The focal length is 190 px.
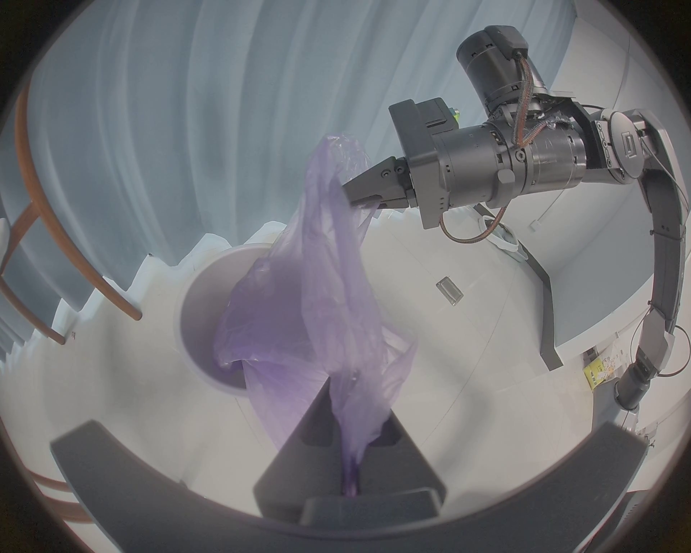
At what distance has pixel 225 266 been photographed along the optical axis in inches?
10.62

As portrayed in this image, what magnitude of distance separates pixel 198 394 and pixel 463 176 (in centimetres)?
55.7

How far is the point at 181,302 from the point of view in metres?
0.192

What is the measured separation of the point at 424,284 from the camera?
0.713 m

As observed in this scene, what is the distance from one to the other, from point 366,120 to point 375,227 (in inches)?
18.40

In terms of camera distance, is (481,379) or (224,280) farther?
(481,379)

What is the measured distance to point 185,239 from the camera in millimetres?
410

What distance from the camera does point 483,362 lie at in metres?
0.556

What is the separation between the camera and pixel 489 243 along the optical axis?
124.7 cm

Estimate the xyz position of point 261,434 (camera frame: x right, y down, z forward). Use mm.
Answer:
(-176, 326, 293)

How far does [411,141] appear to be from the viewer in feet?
0.352

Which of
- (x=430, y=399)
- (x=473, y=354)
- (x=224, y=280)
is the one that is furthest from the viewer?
(x=473, y=354)

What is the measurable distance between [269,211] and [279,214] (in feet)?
0.124

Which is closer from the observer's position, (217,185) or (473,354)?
(217,185)

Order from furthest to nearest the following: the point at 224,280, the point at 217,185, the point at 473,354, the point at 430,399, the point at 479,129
the point at 473,354
the point at 430,399
the point at 217,185
the point at 224,280
the point at 479,129

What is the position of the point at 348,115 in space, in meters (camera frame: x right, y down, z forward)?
(0.009, -0.480, 0.441)

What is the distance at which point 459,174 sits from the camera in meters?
0.118

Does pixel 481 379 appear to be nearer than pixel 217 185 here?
No

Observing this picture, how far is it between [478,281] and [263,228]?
3.439 feet

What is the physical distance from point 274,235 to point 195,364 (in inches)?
21.50

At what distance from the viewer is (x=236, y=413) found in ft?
0.995

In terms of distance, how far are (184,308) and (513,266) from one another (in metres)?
1.827

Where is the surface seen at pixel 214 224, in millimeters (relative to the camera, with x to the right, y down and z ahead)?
(-389, -159, 471)
